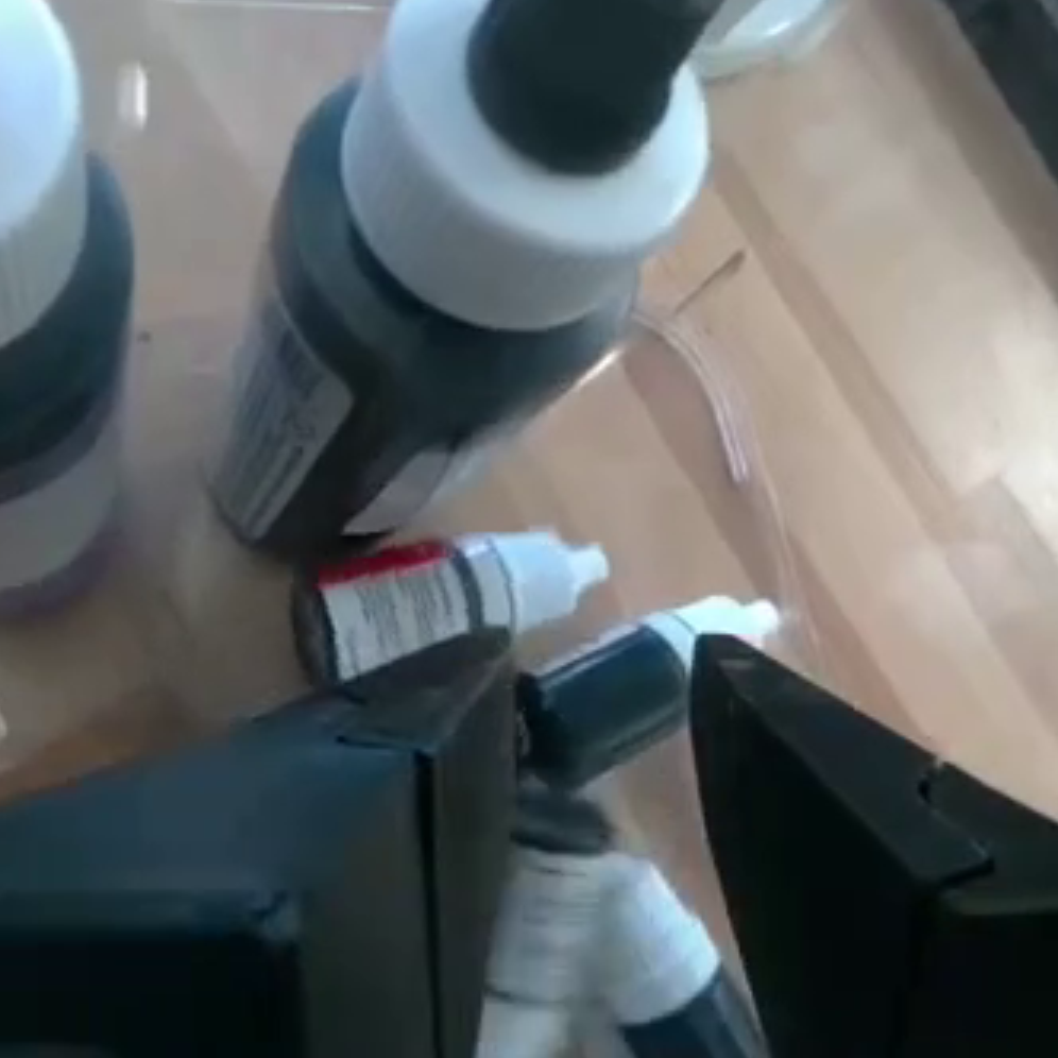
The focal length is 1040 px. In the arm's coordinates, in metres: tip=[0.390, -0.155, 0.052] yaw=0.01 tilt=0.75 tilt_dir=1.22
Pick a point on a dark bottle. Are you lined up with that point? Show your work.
Dark bottle: pixel (632, 686)
Where the gripper would land, going straight down: (460, 736)
Error right in the image ≈ 0.022 m
Error up in the image ≈ 0.007 m
Image right, in the arm's axes = (cos(yaw), sin(yaw)) = (cos(0.01), sin(0.01)) = (1.000, 0.010)
Image up, in the arm's axes = (-sin(yaw), cos(yaw)) = (-0.010, 1.000)
Move = error right × image right + error up × image up = 0.022 × (1.000, 0.010) + 0.007 × (-0.010, 1.000) = (0.022, 0.007) m
New position = tip + move = (0.390, -0.155) + (0.022, 0.007) = (0.412, -0.148) m
Length of the move = √(0.022² + 0.007²) = 0.023 m
Lined up (within 0.02 m)? 0.023 ≥ 0.02, so no
